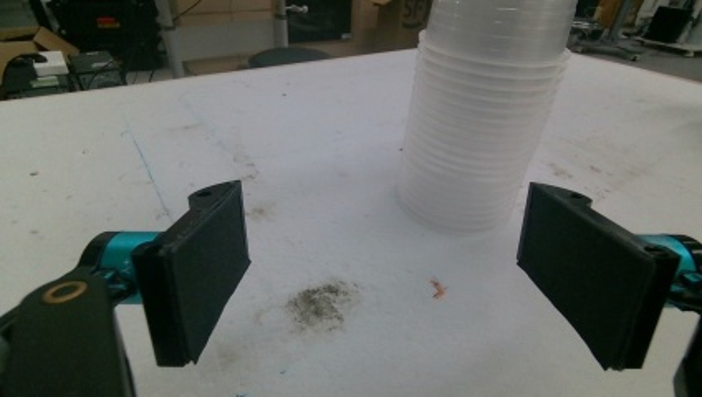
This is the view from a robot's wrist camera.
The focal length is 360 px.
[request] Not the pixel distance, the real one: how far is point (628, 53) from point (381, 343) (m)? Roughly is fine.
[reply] ~4.23 m
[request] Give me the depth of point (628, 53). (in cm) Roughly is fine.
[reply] ~325 cm
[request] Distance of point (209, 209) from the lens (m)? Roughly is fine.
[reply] ~0.09 m
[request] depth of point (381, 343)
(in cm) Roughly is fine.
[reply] ~14 cm
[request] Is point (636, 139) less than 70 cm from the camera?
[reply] yes
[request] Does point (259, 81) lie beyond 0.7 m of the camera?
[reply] no
